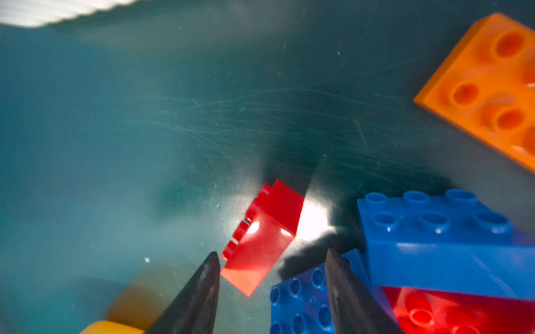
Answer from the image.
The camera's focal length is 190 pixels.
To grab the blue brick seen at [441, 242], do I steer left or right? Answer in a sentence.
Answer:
In the photo, the blue brick seen at [441, 242] is found to the right of the gripper.
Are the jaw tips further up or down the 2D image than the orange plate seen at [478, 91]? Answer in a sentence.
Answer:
In the 2D image, the jaw tips appear further down.
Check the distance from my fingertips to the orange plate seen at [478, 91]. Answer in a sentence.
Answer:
The straight-line distance between the gripper tips and the orange plate seen at [478, 91] is 106 millimetres.
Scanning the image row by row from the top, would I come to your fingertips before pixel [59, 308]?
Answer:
Yes.
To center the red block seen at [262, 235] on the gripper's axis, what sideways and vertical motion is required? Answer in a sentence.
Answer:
To point right at the red block seen at [262, 235], I need to shift 2 millimetres to the left and 15 millimetres up.
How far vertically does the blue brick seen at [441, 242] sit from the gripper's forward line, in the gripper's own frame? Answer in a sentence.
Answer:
Aligning the fingers with the blue brick seen at [441, 242], as seen in the wrist camera, takes a vertical move of 33 millimetres up.
